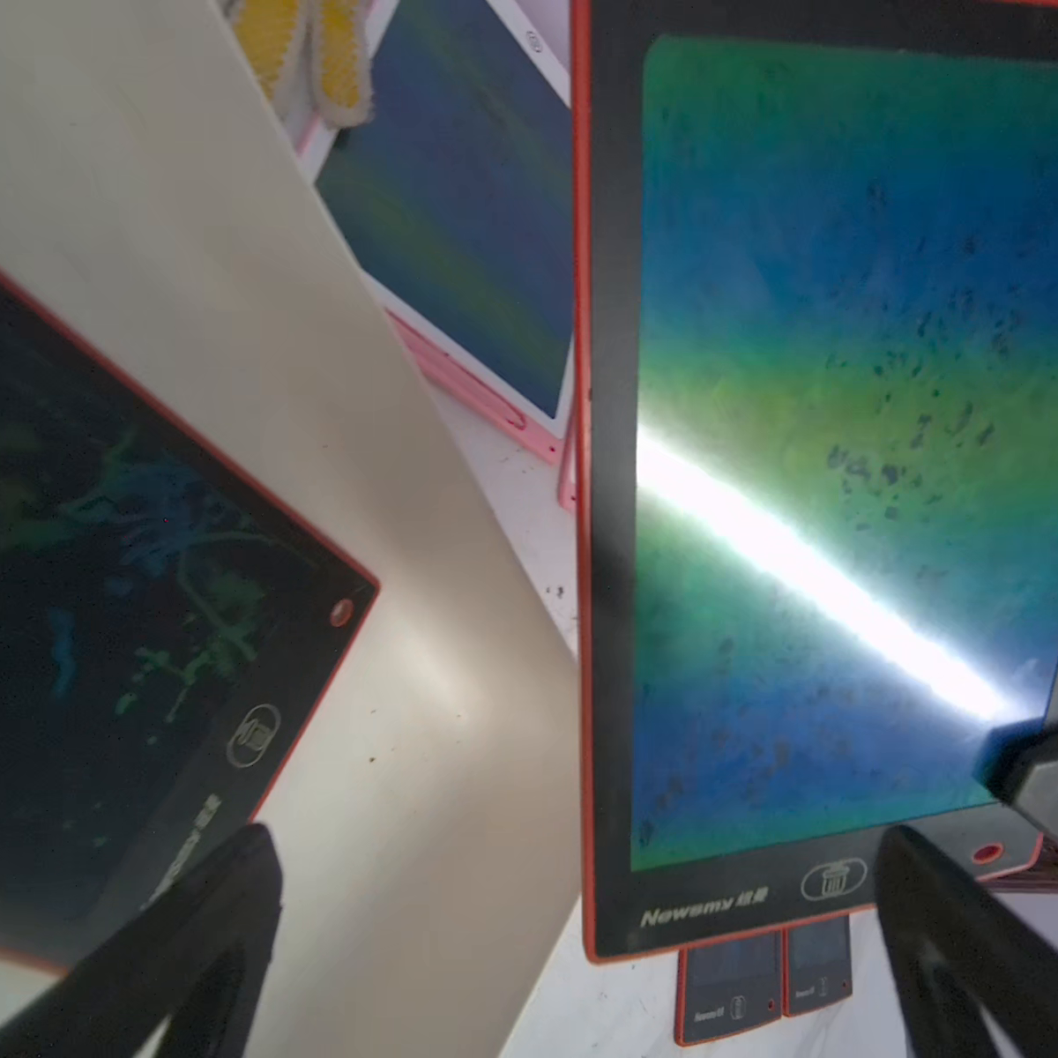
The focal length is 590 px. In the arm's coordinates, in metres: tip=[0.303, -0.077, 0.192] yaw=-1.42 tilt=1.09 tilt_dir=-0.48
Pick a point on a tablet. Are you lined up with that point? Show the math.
Tablet: at (895, 196)
Going straight down, the gripper lands at: (213, 793)
Gap right in the image ≈ 0.030 m
Gap up in the image ≈ 0.113 m
Image right, in the arm's axes = (cos(yaw), sin(yaw)) = (cos(-1.42), sin(-1.42)) = (0.150, -0.989)
Image up, in the arm's axes = (-sin(yaw), cos(yaw)) = (0.989, 0.150)
Move = gap right × image right + gap up × image up = 0.030 × (0.150, -0.989) + 0.113 × (0.989, 0.150) = (0.116, -0.013) m
Goal = tip + move = (0.303, -0.077) + (0.116, -0.013) = (0.419, -0.090) m
Distance to move = √(0.116² + (-0.013)²) = 0.117 m
Lined up (within 0.02 m)? 0.117 ≥ 0.02, so no
